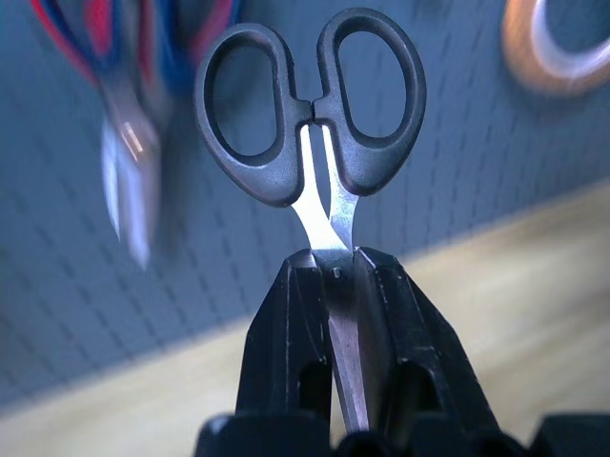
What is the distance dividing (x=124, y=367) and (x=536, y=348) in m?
0.312

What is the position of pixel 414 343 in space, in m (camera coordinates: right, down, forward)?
(0.019, 0.020, 0.066)

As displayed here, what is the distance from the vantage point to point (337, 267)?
0.099 m

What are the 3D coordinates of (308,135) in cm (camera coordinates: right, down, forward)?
(0.1, -2.7, 10.5)

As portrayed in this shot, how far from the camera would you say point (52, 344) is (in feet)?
0.869

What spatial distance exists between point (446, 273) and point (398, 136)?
0.815 ft

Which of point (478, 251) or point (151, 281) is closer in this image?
point (151, 281)

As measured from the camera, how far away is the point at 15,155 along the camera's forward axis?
0.188 m

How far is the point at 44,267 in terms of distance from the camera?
22.9cm

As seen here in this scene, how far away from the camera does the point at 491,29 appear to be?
0.803ft

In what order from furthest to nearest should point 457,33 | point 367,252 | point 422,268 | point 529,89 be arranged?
point 422,268 > point 529,89 > point 457,33 > point 367,252

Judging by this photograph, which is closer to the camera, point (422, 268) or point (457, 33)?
point (457, 33)

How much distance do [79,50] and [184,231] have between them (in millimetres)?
120

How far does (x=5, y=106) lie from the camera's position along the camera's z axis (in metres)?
0.174

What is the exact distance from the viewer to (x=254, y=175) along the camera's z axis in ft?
0.334

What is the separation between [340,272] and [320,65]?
5.9 cm

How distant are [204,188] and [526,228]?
0.299 m

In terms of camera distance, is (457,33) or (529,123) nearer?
(457,33)

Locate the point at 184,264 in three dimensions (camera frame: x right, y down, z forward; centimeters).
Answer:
(-8.5, 2.4, 26.5)

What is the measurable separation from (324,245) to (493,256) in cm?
28.4

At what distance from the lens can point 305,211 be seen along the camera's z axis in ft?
0.333

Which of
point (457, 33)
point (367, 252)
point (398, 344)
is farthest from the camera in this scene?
point (457, 33)

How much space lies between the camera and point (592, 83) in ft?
0.942
